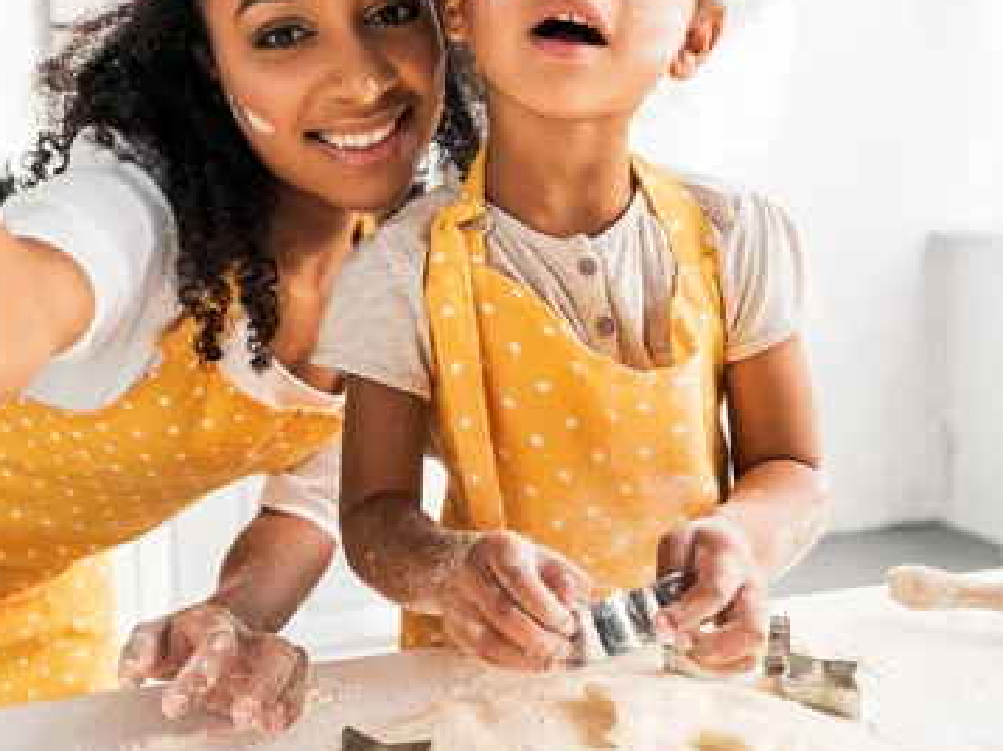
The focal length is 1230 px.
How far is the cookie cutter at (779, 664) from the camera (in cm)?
64.2
